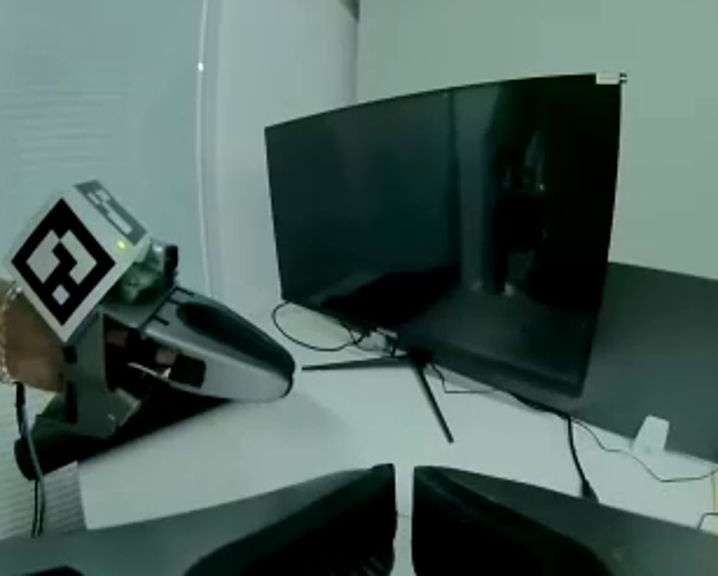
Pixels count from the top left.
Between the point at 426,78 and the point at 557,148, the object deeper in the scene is the point at 426,78.
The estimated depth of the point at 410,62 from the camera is 83.5 centimeters.
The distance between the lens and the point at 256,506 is 7.6 centimeters.
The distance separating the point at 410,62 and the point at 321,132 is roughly 45.5 centimeters.
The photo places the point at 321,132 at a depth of 58.4 centimeters.
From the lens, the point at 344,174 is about 57.0 centimeters away.
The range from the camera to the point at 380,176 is 51.9 centimeters.
